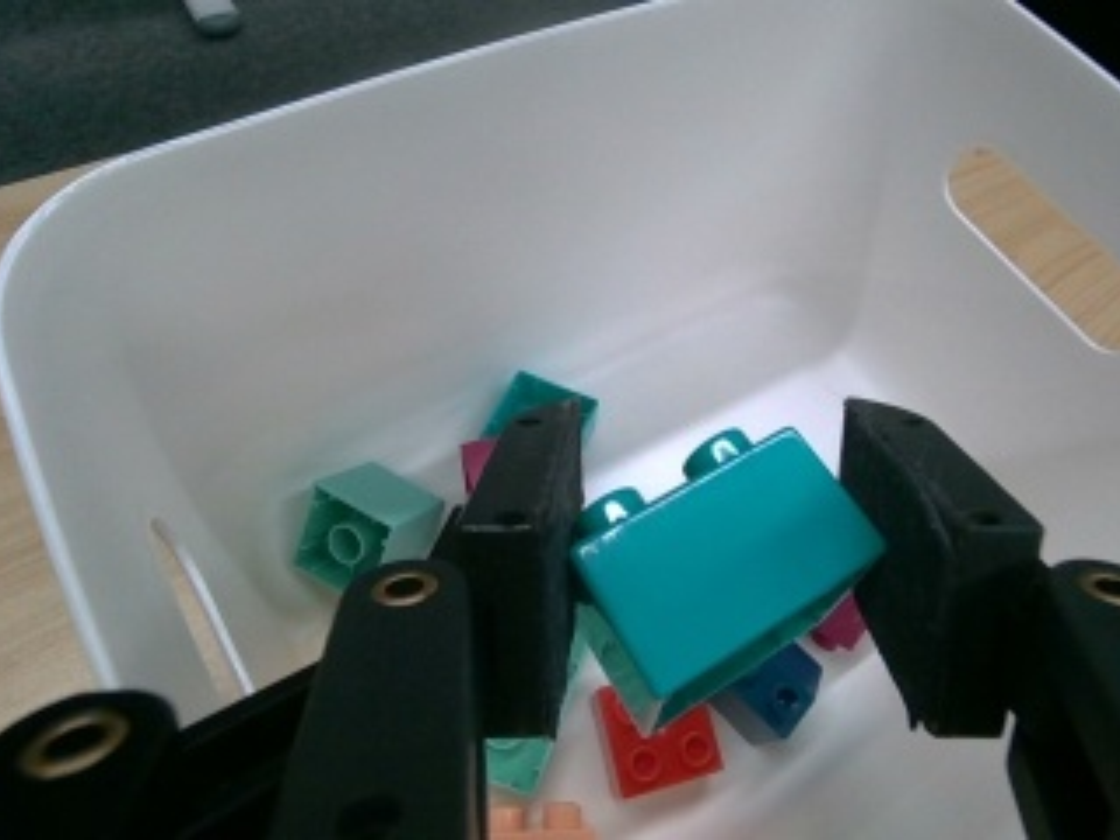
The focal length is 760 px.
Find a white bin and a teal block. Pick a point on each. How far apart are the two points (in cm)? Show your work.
White bin: pixel (617, 204), depth: about 24.0 cm
Teal block: pixel (372, 526), depth: about 23.7 cm
Offset in the image plane: about 12.7 cm
Depth offset = 24.0 - 23.7 = 0.3 cm
Straight-line distance = sqrt(offset in the image plane^2 + depth offset^2) = sqrt(12.7^2 + 0.3^2) = 12.7 cm
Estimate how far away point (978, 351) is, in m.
0.273
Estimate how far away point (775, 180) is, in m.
0.276
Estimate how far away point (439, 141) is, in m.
0.180
